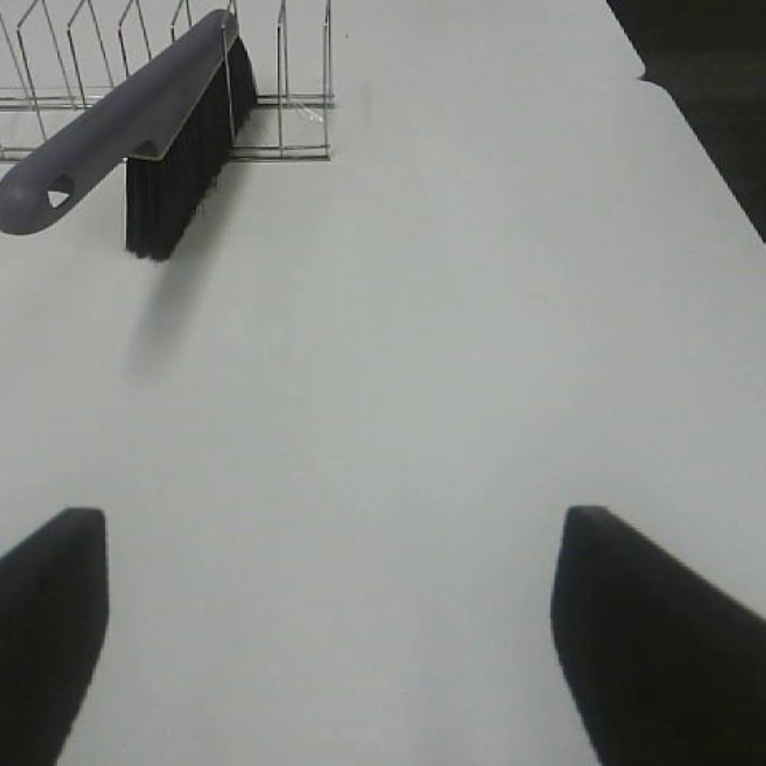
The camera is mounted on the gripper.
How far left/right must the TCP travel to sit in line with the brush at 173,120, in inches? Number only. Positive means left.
3.6
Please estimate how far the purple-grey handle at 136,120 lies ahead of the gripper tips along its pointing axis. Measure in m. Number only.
0.377
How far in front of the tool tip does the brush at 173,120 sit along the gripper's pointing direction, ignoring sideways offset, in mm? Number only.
429
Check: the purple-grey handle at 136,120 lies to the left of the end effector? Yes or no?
yes
